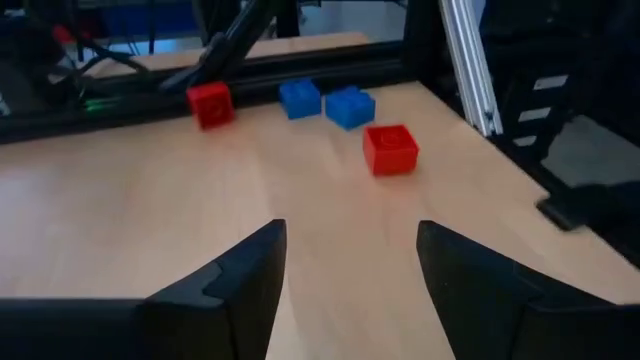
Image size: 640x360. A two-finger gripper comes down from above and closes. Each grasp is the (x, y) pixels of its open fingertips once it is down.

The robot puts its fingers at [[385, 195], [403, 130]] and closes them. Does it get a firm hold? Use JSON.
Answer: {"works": true}

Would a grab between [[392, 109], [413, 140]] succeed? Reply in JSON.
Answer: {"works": false, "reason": "misses"}

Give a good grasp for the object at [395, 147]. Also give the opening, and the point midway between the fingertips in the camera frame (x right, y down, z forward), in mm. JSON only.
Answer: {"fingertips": [[350, 159], [423, 155]], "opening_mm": 54, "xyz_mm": [48, -19, 240]}

